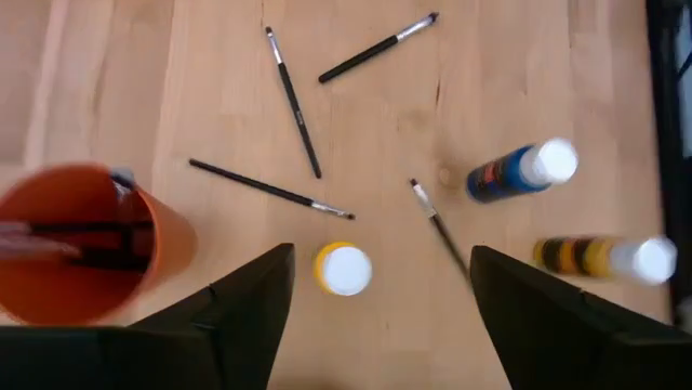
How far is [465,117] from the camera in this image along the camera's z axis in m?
0.33

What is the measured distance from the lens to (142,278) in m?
0.24

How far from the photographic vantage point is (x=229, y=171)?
11.32 inches

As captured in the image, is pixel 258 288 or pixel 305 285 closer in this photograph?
pixel 258 288

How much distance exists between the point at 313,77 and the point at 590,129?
27.6 centimetres

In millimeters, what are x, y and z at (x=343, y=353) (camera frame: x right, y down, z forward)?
(-5, 125, 281)

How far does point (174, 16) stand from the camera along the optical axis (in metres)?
0.30

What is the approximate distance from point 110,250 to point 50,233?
0.04 m

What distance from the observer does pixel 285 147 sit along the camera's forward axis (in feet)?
0.97

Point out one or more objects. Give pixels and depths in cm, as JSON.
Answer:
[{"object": "orange cup", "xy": [80, 244], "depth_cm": 20.0}, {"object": "yellow bottle", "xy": [345, 269], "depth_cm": 19.2}]

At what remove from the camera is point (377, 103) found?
314 mm

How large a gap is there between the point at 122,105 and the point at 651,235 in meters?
0.49

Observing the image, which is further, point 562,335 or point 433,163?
point 433,163

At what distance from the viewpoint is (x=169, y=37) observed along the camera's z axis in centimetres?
29.6

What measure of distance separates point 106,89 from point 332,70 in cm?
18.7

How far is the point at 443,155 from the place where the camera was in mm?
316

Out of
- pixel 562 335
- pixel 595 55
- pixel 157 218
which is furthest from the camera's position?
pixel 595 55

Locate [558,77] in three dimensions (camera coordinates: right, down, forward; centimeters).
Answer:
(20.8, -12.0, 34.5)
